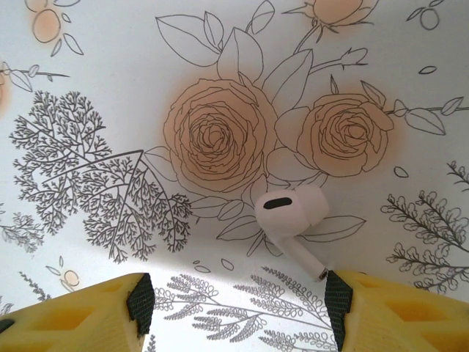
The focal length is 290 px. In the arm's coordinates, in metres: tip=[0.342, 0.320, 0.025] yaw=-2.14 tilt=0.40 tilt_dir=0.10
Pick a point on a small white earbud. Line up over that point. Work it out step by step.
Small white earbud: pixel (286, 213)
Where the gripper would land: (247, 270)
Gap right in the picture ≈ 0.014 m
Gap up in the picture ≈ 0.022 m
Picture right, in the arm's axes = (cos(yaw), sin(yaw)) = (cos(-2.14), sin(-2.14)) = (-0.539, -0.842)
Picture up, in the arm's axes = (-sin(yaw), cos(yaw)) = (0.842, -0.539)
Move = gap right · picture right + gap up · picture up = 0.014 · (-0.539, -0.842) + 0.022 · (0.842, -0.539) = (0.011, -0.024) m
Target = tip + move = (0.342, 0.320) + (0.011, -0.024) = (0.353, 0.296) m
Distance to move = √(0.011² + (-0.024)²) = 0.026 m
Lined up before moving (within 0.02 m)? 0.026 ≥ 0.02, so no
